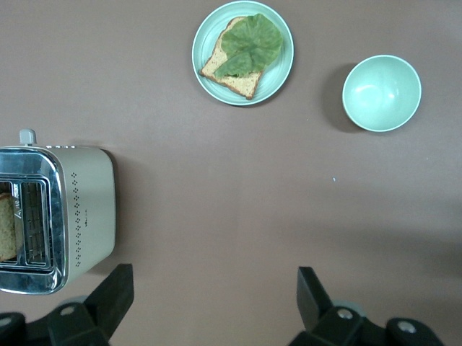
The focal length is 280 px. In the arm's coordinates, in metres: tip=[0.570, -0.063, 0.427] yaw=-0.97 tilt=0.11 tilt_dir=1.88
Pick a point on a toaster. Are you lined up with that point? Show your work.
Toaster: at (58, 192)
Going straight down, the gripper lands at: (249, 193)
Error right in the picture ≈ -0.302 m
Error up in the picture ≈ 0.025 m
Picture right, in the arm's axes = (cos(yaw), sin(yaw)) = (cos(-0.97), sin(-0.97)) = (0.565, -0.825)
Picture up, in the arm's axes = (-sin(yaw), cos(yaw)) = (0.825, 0.565)
Move = error right * picture right + error up * picture up = -0.302 * (0.565, -0.825) + 0.025 * (0.825, 0.565) = (-0.150, 0.263) m
Target = tip + move = (0.570, -0.063) + (-0.150, 0.263) = (0.420, 0.200) m
Length of the move = sqrt((-0.150)^2 + 0.263^2) = 0.303 m
Lined up (within 0.02 m)? 0.303 >= 0.02, so no
